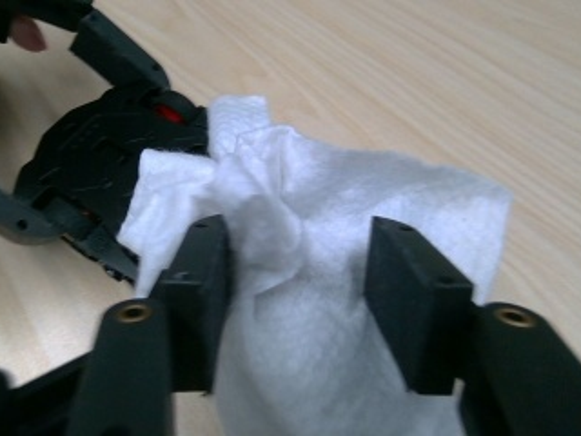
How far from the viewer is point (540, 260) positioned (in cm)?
16.1

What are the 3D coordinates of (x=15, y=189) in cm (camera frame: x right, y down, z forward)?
(-9.2, -0.9, 12.5)

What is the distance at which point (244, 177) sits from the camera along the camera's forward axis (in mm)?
102

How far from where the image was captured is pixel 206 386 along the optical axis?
0.228ft

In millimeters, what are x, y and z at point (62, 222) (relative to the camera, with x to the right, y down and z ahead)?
(-75, 2, 124)

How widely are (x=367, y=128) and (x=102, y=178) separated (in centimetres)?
12.5

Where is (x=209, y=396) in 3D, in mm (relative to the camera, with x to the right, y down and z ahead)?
(-26, 57, 123)

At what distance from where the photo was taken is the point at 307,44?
23.2 centimetres

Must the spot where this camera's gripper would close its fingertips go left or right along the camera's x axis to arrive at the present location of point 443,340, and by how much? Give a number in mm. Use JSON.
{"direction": "right", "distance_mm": 26}

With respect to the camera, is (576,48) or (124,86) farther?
(576,48)

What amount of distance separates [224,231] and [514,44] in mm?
240

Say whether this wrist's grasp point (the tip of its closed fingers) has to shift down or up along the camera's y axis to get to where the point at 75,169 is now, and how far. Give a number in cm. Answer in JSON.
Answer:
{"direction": "up", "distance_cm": 2.3}

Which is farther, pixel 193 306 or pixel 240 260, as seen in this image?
pixel 240 260

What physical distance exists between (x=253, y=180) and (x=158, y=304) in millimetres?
46

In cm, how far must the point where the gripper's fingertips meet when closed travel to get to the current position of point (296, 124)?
9.7

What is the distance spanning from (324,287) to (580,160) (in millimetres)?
167

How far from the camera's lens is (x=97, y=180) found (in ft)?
0.428

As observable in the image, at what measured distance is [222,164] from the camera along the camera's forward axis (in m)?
0.112

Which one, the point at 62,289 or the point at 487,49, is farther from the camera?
the point at 487,49

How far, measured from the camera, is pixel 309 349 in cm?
8.8

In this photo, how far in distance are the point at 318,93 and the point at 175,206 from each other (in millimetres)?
128

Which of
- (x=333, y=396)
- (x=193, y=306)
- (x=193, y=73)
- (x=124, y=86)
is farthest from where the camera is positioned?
(x=193, y=73)

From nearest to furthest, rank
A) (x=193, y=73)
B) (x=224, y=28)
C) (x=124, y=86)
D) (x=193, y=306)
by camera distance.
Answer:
(x=193, y=306), (x=124, y=86), (x=193, y=73), (x=224, y=28)

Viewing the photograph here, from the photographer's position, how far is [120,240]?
0.368 feet

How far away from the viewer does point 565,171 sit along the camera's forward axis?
18.9 cm

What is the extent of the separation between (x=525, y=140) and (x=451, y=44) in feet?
0.263

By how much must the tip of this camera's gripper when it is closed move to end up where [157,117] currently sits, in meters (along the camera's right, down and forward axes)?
(-0.051, -0.045, 0.035)
